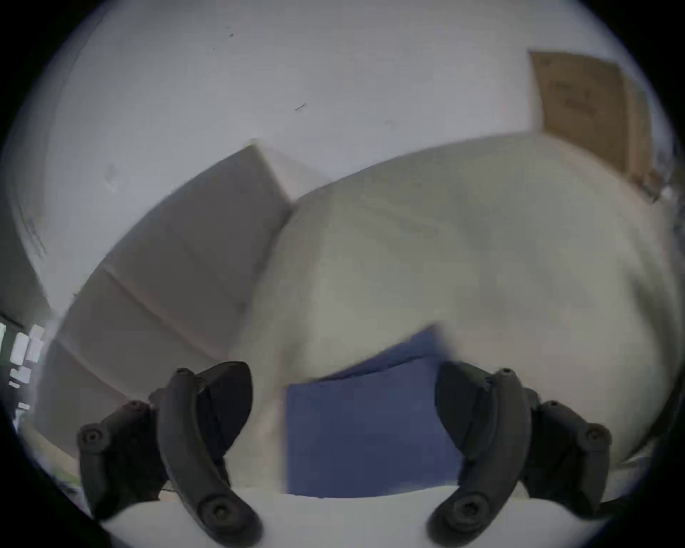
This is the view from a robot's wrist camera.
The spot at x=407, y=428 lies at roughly 20.1 centimetres from the camera.
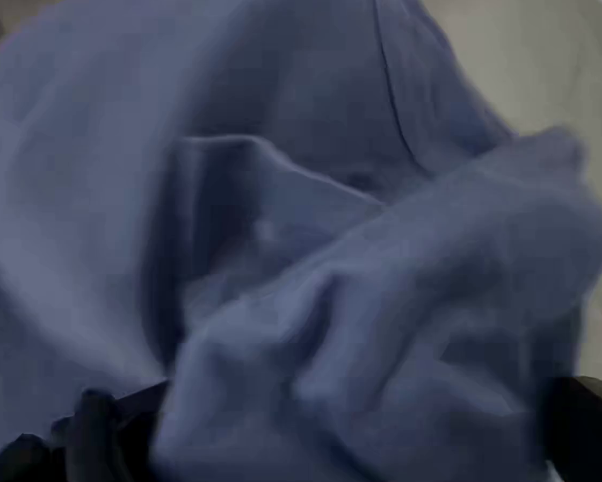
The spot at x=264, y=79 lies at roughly 12.1 centimetres from the camera.
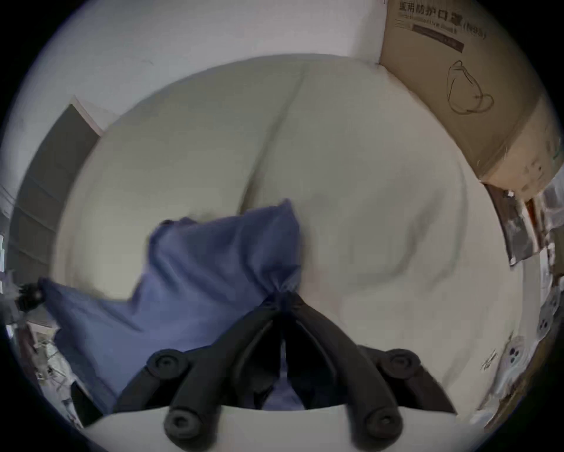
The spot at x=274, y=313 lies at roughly 8.3 centimetres from the camera.
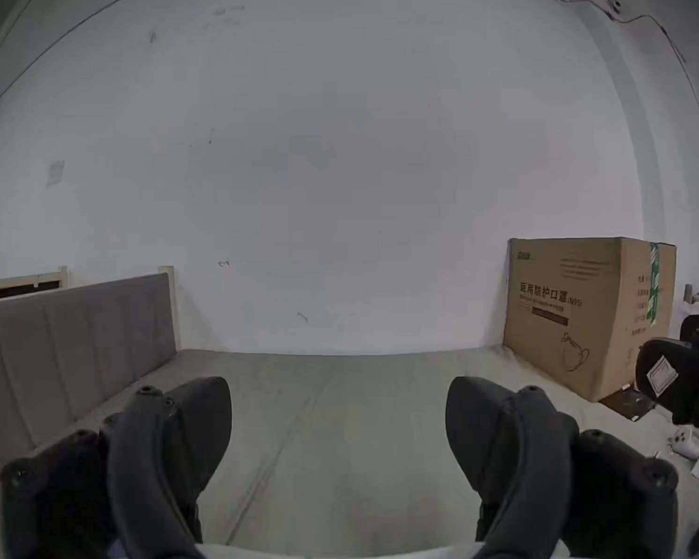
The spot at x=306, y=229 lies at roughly 63.6 centimetres from the camera.
